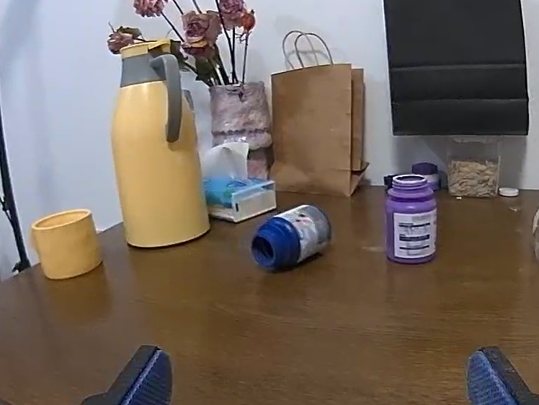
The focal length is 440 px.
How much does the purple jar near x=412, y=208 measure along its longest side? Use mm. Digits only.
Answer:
106
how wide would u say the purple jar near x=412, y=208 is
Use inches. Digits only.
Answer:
2.4
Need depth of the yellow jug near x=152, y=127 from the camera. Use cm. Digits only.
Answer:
58.9
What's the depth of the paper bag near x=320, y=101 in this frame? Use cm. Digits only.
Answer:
87.4
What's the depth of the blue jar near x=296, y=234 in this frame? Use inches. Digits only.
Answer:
20.5
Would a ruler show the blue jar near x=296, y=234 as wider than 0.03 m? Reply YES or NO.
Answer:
YES
